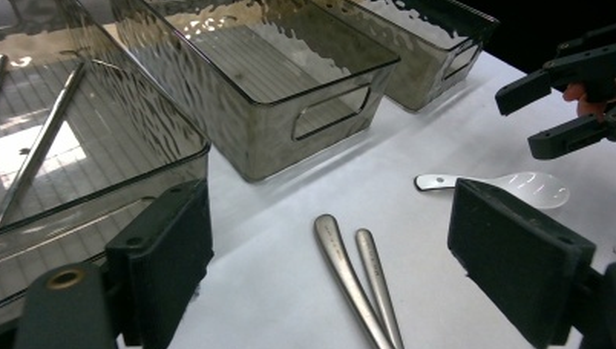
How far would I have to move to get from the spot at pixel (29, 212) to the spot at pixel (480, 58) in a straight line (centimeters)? 56.8 centimeters.
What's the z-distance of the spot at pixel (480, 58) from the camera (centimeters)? 50.7 centimeters.
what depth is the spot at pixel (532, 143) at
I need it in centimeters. 23.9 centimeters.
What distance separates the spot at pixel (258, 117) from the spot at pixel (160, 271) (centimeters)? 15.6 centimeters.
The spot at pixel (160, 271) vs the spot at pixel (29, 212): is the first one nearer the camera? Yes.
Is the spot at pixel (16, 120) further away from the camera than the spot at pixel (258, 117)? Yes.
